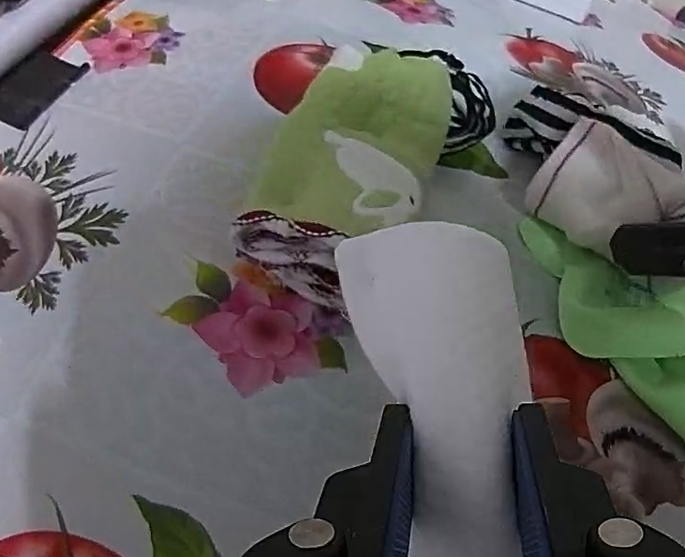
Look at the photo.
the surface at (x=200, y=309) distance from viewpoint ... 180 millimeters
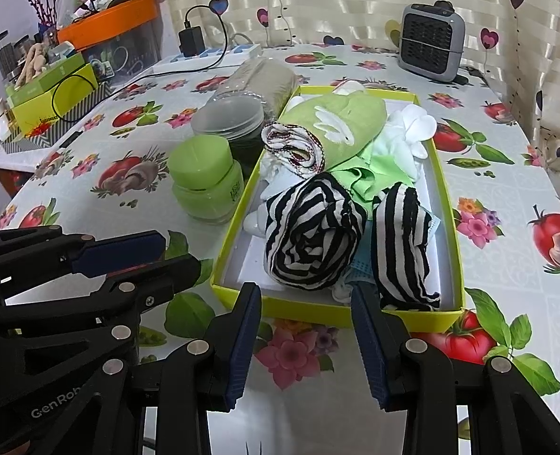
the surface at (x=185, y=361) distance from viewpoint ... 73 millimeters
